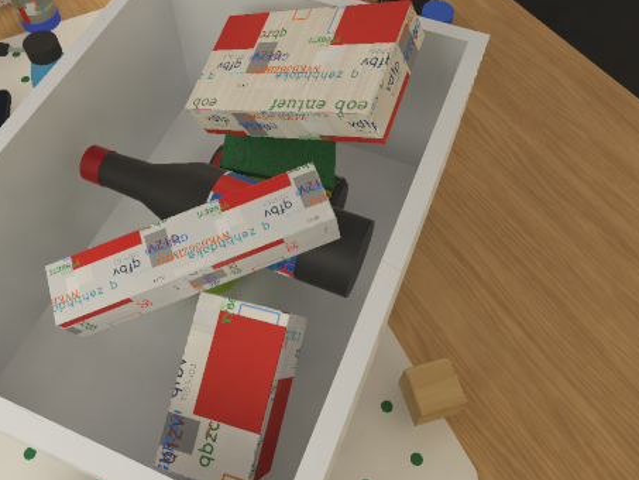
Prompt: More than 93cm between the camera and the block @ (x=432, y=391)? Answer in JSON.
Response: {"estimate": false}

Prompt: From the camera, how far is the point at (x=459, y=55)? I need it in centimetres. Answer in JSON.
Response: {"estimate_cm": 48.8}

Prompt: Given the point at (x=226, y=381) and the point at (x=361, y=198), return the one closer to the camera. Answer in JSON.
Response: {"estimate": "point at (x=226, y=381)"}

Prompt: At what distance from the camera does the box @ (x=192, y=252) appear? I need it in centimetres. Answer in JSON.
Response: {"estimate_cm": 37.9}

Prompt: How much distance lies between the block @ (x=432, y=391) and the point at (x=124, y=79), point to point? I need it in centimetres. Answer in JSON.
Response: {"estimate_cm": 37.2}

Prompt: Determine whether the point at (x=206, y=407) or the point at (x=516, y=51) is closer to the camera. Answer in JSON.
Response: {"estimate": "point at (x=206, y=407)"}

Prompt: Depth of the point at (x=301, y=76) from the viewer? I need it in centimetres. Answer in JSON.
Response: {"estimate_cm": 43.8}

